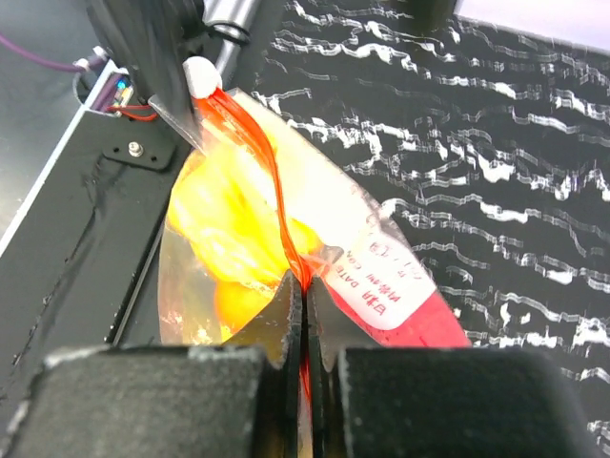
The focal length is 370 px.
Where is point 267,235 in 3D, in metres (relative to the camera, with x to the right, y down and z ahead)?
(-0.016, 0.001, 0.148)

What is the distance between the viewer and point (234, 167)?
153 mm

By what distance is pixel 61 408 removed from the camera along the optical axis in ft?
0.101

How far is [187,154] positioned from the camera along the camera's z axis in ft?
1.273

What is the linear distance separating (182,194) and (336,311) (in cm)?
9.2

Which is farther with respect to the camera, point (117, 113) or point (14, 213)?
point (117, 113)

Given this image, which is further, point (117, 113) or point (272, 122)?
point (117, 113)

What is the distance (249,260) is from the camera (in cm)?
15.0

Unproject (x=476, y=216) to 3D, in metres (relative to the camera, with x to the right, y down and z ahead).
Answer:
(0.176, -0.018, 0.391)

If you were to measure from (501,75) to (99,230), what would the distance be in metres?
0.500

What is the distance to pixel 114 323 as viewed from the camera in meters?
0.323

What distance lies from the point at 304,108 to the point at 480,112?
8.37 inches

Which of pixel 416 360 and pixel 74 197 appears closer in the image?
pixel 416 360

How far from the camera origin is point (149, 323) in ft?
1.075

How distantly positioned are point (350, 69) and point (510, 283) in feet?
0.997

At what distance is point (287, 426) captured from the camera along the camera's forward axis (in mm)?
61

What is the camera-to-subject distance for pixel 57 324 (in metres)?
0.316
